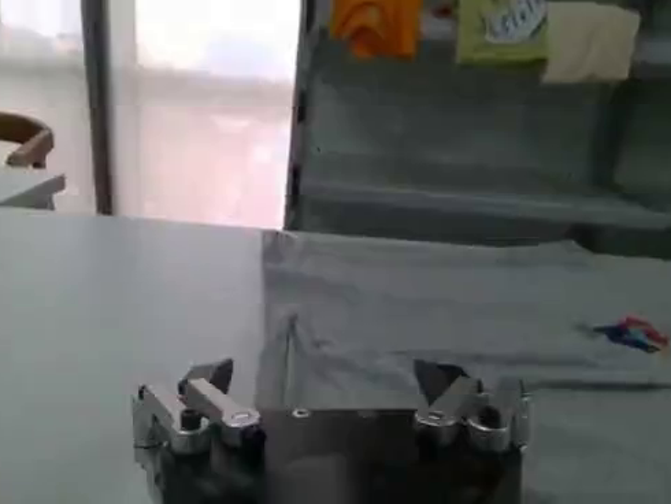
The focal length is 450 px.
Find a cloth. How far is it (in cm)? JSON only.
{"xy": [593, 30], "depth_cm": 93.5}
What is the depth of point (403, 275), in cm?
43.9
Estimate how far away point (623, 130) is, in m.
1.278
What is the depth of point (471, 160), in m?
1.401
